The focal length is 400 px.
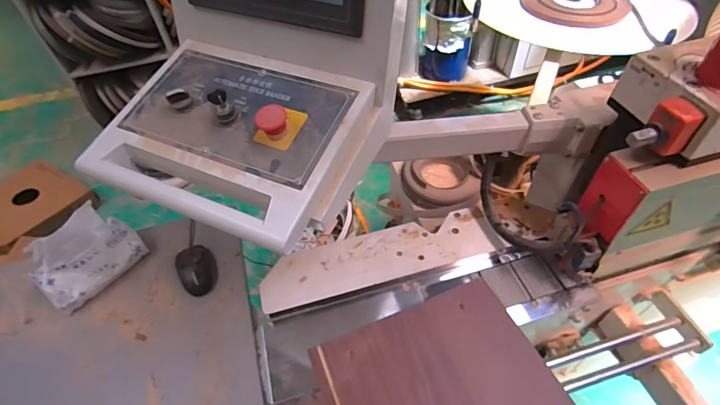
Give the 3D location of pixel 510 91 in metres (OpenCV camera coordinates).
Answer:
(0.887, -0.656, 2.373)

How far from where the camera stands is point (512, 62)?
227.0cm

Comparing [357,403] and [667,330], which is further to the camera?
[667,330]

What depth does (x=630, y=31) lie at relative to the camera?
128.9 centimetres

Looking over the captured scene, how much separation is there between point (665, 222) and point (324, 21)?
22.72 inches

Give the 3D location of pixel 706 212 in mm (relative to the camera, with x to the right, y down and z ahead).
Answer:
(544, 15, 631)

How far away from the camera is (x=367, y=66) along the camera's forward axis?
51.8 centimetres

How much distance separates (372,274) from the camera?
2.331 feet

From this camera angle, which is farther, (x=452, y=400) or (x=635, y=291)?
(x=635, y=291)

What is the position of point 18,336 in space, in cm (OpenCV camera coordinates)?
(-60.8, 23.8, 71.5)

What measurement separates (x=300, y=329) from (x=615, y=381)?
4.127 ft

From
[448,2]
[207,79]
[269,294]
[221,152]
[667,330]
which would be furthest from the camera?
[448,2]

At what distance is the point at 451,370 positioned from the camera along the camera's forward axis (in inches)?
23.60

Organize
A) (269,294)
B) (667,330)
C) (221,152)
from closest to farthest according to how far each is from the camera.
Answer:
(221,152) → (269,294) → (667,330)

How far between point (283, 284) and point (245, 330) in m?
0.098

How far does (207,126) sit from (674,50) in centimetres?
65.8

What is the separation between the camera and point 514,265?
2.452ft

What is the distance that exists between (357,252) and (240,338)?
248 mm

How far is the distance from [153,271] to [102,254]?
0.090 meters

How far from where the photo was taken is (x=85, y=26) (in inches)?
71.68

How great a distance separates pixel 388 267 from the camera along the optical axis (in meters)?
0.718

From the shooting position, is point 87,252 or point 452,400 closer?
point 452,400

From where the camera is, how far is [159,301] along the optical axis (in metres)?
0.725
